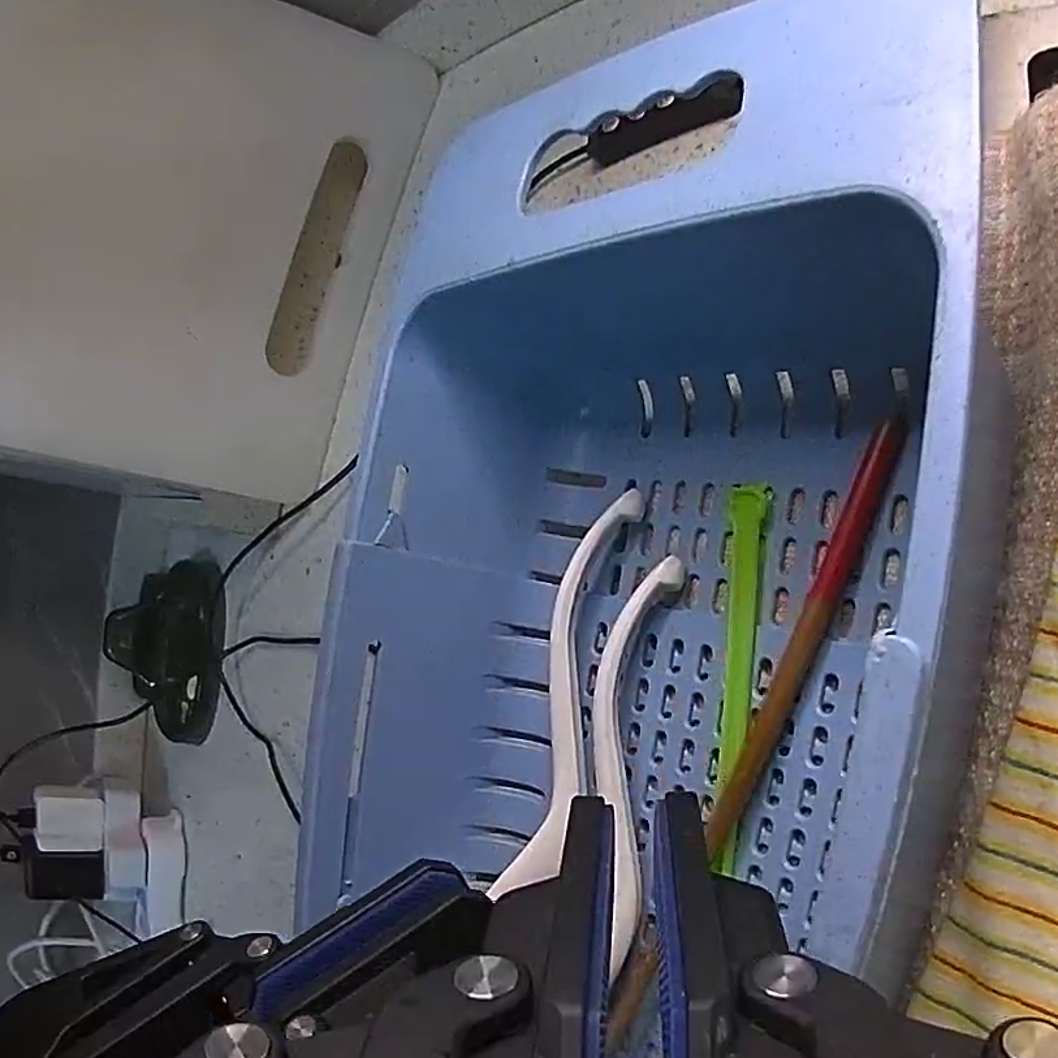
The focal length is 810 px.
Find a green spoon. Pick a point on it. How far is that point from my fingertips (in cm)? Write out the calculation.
Where the fingertips would meet: pixel (637, 834), depth ≈ 12.9 cm
Green spoon: pixel (743, 605), depth ≈ 21.9 cm
Ahead = object depth − fingertip depth = 21.9 − 12.9 = 9.0 cm
Right of the fingertips ≈ 3.0 cm
Down from the fingertips ≈ -3.8 cm
Distance = √(ahead² + right² + down²) = √(9.0² + 3.0² + (-3.8)²) = 10.2 cm
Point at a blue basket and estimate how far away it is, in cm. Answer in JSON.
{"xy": [936, 98], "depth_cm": 11.4}
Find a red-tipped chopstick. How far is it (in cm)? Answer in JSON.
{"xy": [832, 579], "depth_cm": 19.6}
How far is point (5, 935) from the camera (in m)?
0.496
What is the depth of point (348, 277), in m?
0.399
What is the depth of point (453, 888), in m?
0.162
